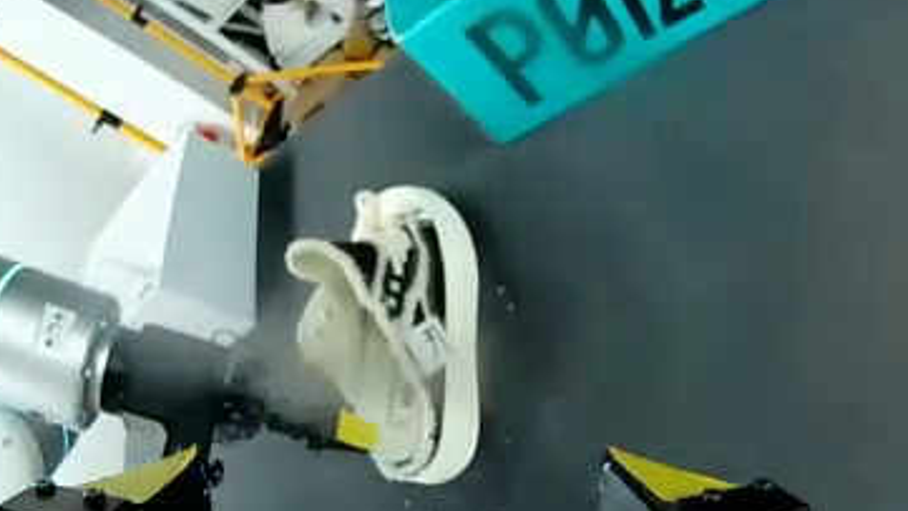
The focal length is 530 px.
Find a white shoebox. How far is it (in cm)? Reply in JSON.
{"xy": [172, 255], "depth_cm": 58.7}
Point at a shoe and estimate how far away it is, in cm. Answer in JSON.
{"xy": [391, 318], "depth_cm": 37.1}
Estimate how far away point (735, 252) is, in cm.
30.6
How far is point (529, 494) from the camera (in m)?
0.34
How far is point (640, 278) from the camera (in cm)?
34.9
